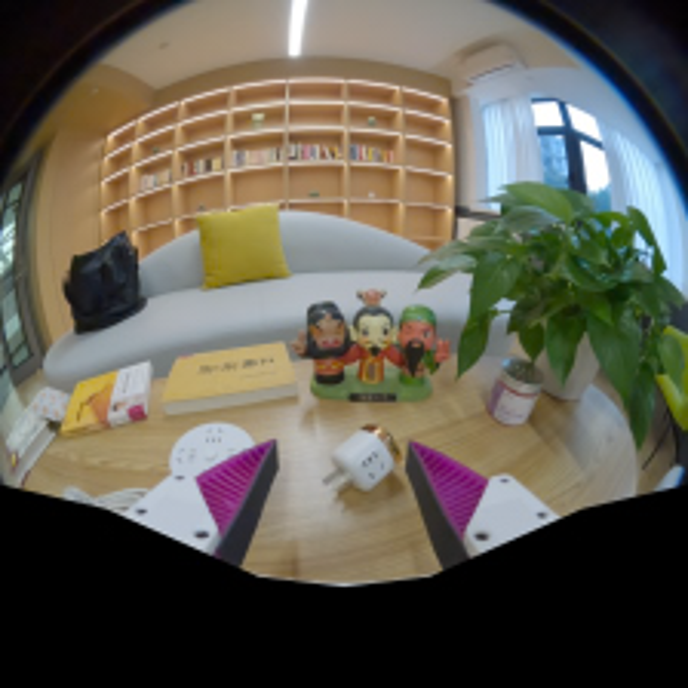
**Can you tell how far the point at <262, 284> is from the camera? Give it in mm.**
Depth: 1062 millimetres.

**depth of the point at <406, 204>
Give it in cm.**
The depth is 241.9 centimetres.

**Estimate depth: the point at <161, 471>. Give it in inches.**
Estimated at 8.9 inches.

